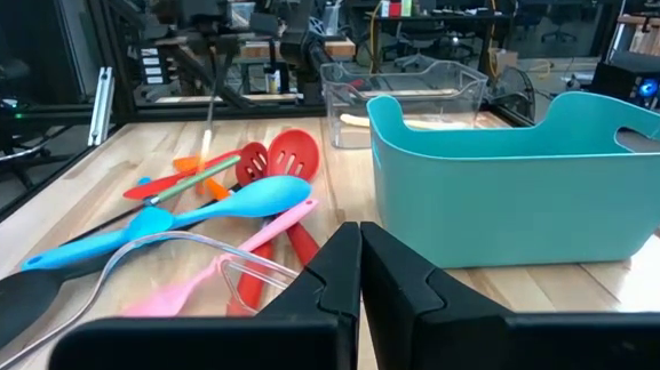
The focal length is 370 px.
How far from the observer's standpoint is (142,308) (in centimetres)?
29.0

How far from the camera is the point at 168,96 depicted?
806mm

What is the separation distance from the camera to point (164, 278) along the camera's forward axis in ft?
1.095

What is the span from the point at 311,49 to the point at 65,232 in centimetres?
47.9

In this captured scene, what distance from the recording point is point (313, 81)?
28.56 inches

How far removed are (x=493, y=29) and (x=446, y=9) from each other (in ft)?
1.584

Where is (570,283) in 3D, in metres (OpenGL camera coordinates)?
(0.207, -0.085, -0.319)

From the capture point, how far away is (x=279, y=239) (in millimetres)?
384

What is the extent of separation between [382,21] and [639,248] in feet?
11.714

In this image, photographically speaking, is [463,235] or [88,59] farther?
[88,59]

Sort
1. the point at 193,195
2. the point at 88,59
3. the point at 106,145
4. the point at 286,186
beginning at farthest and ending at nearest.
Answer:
the point at 88,59
the point at 106,145
the point at 193,195
the point at 286,186

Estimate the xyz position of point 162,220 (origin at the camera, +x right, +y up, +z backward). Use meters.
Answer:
(-0.159, -0.034, -0.355)

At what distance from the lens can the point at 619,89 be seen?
10.008 feet

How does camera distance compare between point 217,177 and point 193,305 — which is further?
point 217,177

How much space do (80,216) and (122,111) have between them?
0.350 metres

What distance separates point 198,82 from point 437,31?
3324mm

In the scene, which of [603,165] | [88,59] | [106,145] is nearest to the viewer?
[603,165]

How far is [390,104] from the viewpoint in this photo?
0.424m

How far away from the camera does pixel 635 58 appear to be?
10.349ft

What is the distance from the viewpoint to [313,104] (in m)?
0.747

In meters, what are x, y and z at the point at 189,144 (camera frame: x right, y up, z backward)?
(-0.235, 0.068, -0.621)

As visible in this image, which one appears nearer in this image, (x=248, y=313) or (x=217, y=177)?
(x=248, y=313)

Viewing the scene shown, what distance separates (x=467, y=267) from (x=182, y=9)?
0.463 meters
